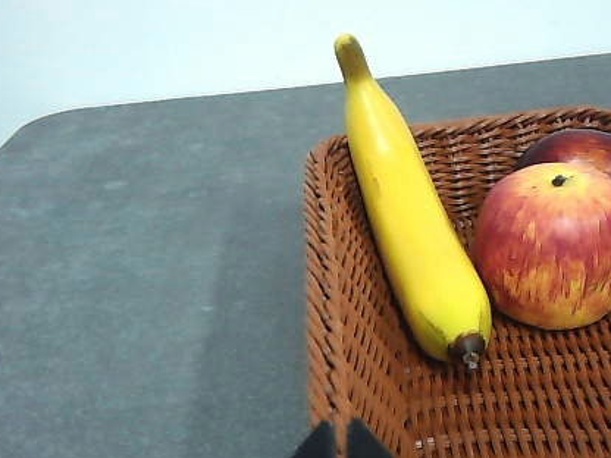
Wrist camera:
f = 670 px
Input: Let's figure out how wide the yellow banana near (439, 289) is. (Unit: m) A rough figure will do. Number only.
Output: 0.04
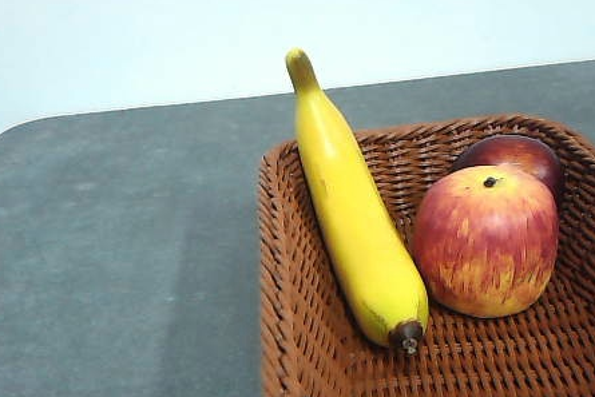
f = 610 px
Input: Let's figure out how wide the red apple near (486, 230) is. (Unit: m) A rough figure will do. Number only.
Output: 0.07
